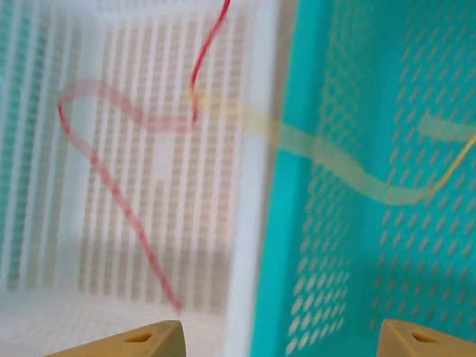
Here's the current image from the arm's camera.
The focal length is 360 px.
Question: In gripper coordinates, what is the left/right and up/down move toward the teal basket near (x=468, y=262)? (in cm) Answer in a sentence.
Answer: The in-plane displacement from the gripper axis to the teal basket near (x=468, y=262) amounts to 12.3 centimeters to the right and 6.4 centimeters down.

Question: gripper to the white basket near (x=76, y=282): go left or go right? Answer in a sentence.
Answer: Measured against the claw, the white basket near (x=76, y=282) lies left.

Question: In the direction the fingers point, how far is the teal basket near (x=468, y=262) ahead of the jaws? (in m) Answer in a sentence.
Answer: The axial distance from the jaws to the teal basket near (x=468, y=262) is 0.125 meters.

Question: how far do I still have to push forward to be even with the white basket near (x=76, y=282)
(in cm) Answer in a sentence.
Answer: Only counting the approach direction, the white basket near (x=76, y=282) is forward of the fingertip plane by 19.5 centimeters.

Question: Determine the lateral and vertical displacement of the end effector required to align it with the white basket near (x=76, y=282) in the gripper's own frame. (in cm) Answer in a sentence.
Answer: To line the gripper up with the white basket near (x=76, y=282) in its own frame, it should move 19.5 centimeters to the left and 13.9 centimeters down.

